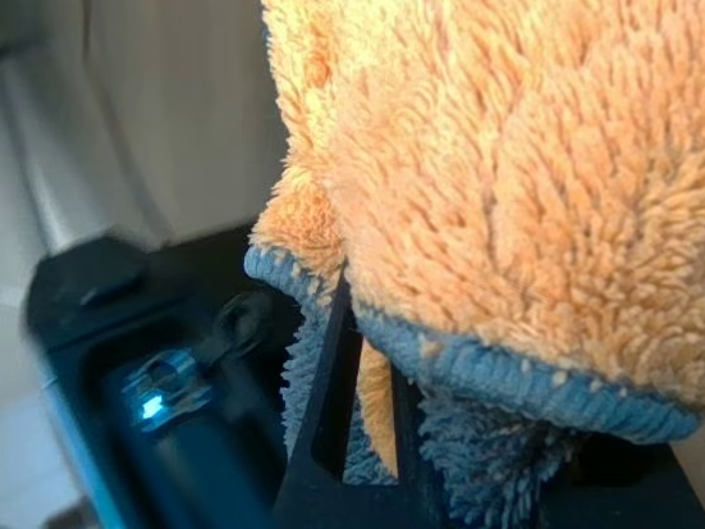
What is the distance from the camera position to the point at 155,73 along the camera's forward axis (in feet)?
3.025

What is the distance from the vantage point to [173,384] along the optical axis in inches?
14.58

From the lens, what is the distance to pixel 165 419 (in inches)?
14.22

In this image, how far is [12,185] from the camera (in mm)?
2187

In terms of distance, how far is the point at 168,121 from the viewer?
0.951m

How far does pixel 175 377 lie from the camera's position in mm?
372

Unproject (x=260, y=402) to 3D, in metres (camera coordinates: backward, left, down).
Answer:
(-0.360, 0.039, 0.060)

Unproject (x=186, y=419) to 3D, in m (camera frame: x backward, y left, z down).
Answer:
(-0.360, 0.071, 0.067)

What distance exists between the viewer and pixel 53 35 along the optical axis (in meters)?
1.369

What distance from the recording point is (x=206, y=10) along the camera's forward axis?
0.715 metres

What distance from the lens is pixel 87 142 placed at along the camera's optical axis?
1.440 m

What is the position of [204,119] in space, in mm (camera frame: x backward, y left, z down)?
(-833, 147, -144)

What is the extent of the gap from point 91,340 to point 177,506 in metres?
0.086
